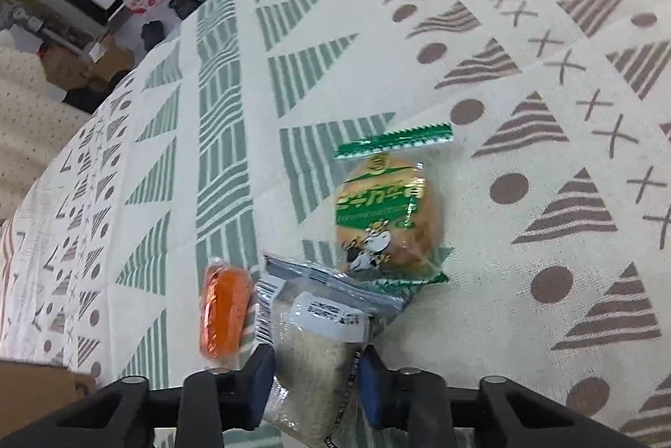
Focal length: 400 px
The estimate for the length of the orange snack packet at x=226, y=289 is 5.1 centimetres.
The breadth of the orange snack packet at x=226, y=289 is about 2.5 centimetres.
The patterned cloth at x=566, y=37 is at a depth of 15.1 centimetres.
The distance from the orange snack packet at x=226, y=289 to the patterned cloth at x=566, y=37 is 22.6 centimetres.
